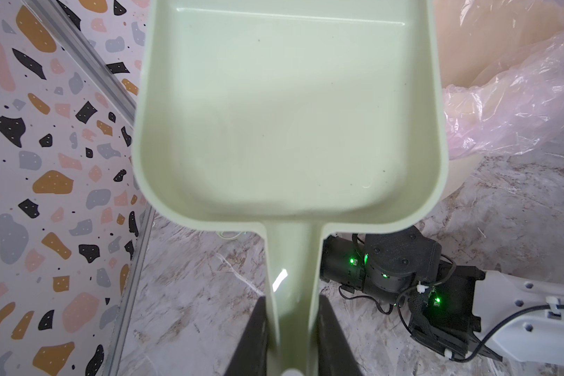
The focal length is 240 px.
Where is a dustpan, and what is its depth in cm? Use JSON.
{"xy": [284, 103], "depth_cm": 11.4}
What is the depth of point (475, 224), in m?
0.400
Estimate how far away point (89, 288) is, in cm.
42.4
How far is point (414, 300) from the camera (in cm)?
24.9
